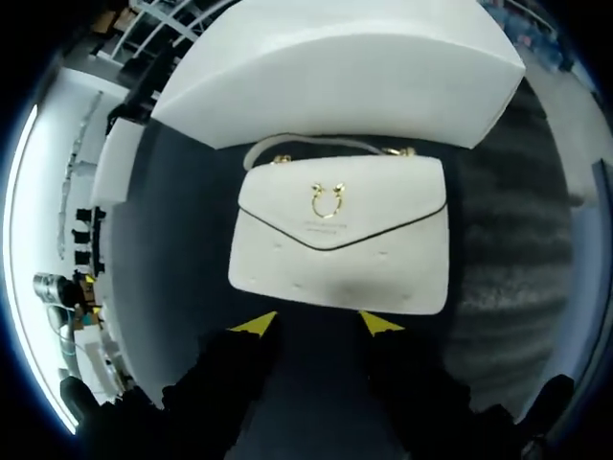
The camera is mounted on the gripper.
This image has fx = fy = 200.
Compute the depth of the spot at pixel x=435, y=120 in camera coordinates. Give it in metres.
0.151 metres.
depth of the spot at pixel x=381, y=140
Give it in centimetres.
20.7 centimetres.
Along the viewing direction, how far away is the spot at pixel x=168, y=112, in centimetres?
16.2 centimetres.
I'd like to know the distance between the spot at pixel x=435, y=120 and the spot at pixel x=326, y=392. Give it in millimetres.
345 millimetres.
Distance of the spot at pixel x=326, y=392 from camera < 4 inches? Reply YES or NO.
NO.
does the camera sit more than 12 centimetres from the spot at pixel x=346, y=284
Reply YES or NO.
YES.
